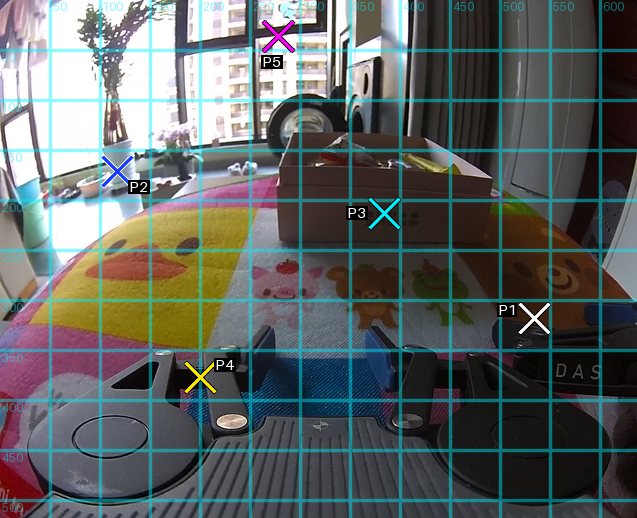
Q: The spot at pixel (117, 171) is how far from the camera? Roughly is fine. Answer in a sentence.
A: The depth of the spot at pixel (117, 171) is 2033 millimetres.
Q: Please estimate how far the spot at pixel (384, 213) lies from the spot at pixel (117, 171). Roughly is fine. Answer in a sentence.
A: Between the spot at pixel (384, 213) and the spot at pixel (117, 171), the distance is 2634 millimetres.
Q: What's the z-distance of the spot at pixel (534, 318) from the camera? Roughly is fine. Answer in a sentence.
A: The estimated depth of the spot at pixel (534, 318) from the camera is 177 millimetres.
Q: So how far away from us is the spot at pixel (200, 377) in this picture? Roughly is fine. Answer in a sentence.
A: The scene depth at the spot at pixel (200, 377) is 94 millimetres.
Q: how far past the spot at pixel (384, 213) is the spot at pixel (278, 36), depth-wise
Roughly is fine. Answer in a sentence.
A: The distance from the camera to the spot at pixel (278, 36) exceeds that to the spot at pixel (384, 213) by 1775 millimetres.
